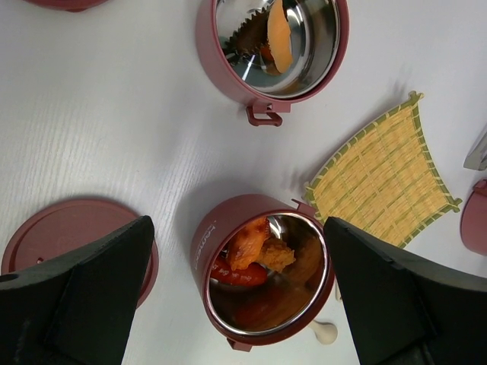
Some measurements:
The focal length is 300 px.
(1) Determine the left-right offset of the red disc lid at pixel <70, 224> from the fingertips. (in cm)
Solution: 17.5 centimetres left
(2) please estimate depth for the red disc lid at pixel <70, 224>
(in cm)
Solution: about 29.8 centimetres
